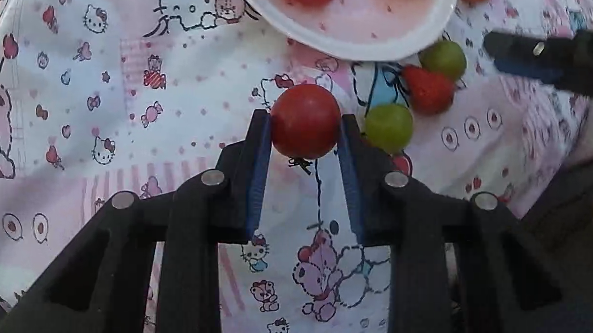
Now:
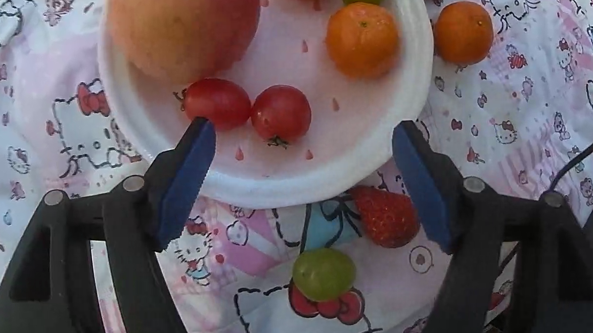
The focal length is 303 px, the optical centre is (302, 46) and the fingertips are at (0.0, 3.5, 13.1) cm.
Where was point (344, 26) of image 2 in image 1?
out of view
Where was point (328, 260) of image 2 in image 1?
[396, 111]
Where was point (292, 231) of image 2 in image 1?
[363, 91]
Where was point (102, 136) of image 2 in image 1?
[200, 1]
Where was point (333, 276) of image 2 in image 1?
[400, 124]
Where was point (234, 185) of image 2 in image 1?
[326, 41]
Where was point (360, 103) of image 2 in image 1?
[406, 9]
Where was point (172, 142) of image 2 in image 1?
[277, 6]
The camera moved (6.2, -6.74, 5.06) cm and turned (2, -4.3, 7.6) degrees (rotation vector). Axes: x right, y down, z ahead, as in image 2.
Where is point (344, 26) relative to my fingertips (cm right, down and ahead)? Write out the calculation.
Match in image 1: out of view, so can't triangulate
Depth ~ 16.1 cm
Right of the camera = (x - centre x) * depth / focal length = (344 - 302) * 16.1 / 303 = 2.2 cm
Down from the camera = (y - centre y) * depth / focal length = (26 - 46) * 16.1 / 303 = -1.1 cm
From the fingertips = (right, down, depth) - fingertips = (2.2, -1.1, 16.1) - (0.0, 3.5, 13.1) = (2.2, -4.6, 3.0) cm
Between the fingers? no
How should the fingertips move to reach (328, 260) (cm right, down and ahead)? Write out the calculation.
Match in image 1: (396, 111)
Lens distortion: too large to triangulate
Depth ~ 11.8 cm
Right of the camera ~ 1.2 cm
Down from the camera ~ 10.3 cm
From the fingertips = (right, down, depth) - fingertips = (1.2, 10.3, 11.8) - (0.0, 3.5, 13.1) = (1.2, 6.8, -1.3) cm
Between the fingers? no
